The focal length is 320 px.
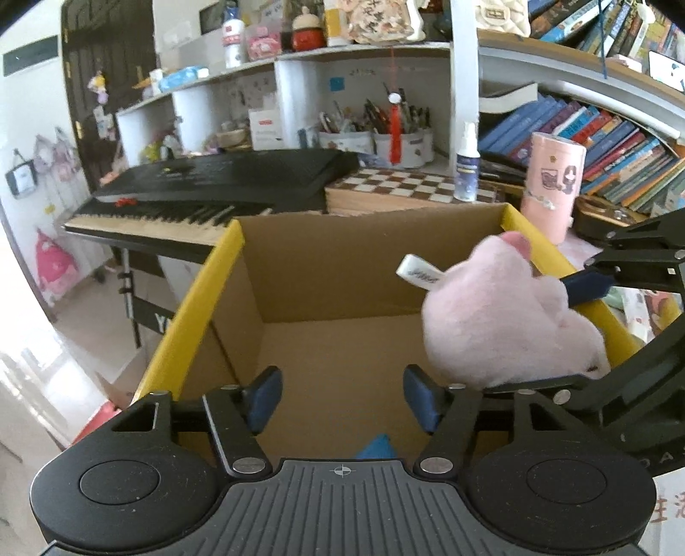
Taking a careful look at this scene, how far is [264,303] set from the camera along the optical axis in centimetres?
29.7

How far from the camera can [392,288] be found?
0.950ft

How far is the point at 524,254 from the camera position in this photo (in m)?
0.127

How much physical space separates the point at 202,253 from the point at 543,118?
0.666 m

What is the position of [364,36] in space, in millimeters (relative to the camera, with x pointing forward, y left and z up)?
(425, -34, 455)

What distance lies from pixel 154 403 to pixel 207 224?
488 mm

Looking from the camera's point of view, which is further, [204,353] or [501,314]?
[204,353]

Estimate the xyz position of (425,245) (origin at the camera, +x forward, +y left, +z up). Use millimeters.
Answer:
(261, -68, 42)

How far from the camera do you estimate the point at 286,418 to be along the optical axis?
0.227 meters

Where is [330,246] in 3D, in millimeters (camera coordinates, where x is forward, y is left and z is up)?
(262, 12, 40)

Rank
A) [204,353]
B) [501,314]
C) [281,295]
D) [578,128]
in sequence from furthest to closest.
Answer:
[578,128] > [281,295] > [204,353] > [501,314]

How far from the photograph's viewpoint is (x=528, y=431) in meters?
0.065

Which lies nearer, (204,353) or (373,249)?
(204,353)

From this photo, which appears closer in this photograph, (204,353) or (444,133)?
(204,353)

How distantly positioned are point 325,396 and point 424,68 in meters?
0.798

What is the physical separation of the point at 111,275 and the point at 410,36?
235.2cm

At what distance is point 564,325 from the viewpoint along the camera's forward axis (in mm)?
117

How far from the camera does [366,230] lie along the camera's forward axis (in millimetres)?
254

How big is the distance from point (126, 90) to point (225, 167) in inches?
43.92

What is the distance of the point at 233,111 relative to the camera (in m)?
0.933

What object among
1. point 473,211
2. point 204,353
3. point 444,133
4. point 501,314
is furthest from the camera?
point 444,133

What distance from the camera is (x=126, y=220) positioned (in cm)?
61.2

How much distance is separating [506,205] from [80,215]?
1105 mm
